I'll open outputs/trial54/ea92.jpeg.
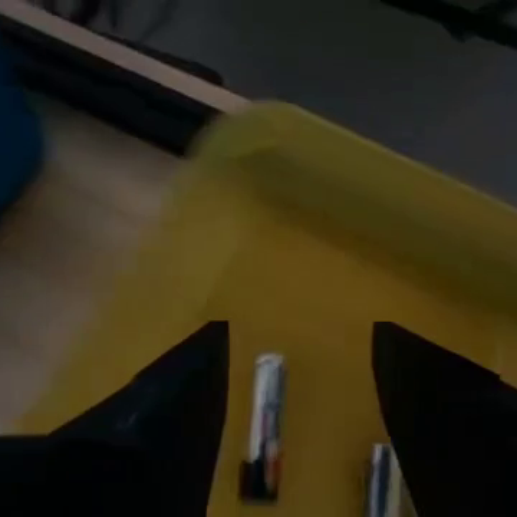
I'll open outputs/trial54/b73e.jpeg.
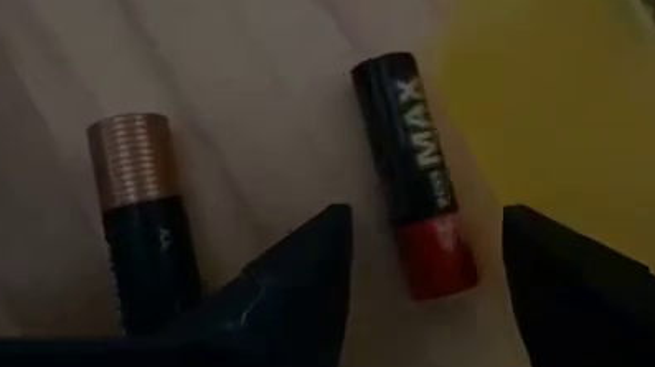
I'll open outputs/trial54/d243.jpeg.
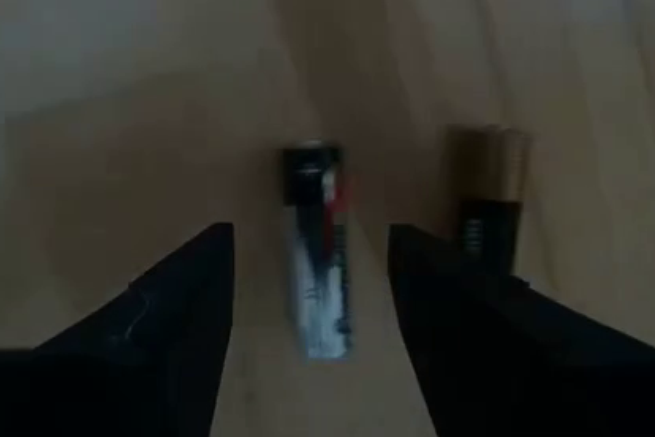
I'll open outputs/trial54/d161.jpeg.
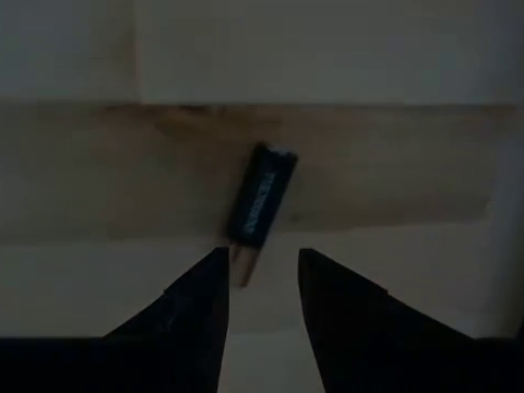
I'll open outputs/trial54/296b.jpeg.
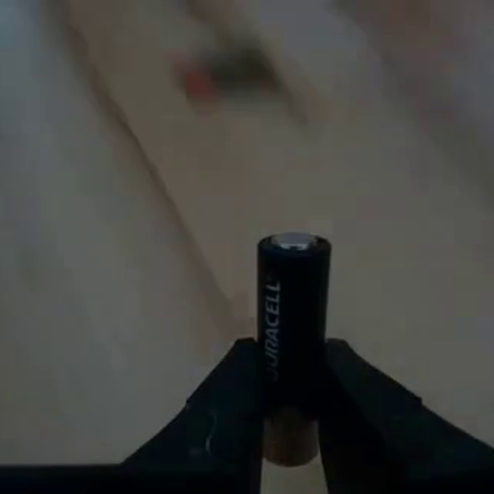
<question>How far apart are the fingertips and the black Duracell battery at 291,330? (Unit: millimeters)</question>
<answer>19 millimetres</answer>
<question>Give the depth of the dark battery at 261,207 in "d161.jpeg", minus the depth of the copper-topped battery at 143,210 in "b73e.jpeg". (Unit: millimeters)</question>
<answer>24 millimetres</answer>
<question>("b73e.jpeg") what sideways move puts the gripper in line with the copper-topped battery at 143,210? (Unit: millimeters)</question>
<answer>52 millimetres to the left</answer>
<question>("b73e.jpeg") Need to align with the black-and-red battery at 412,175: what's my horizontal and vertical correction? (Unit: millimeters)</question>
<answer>3 millimetres to the left and 12 millimetres up</answer>
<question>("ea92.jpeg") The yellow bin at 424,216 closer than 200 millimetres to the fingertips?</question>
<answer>Yes</answer>
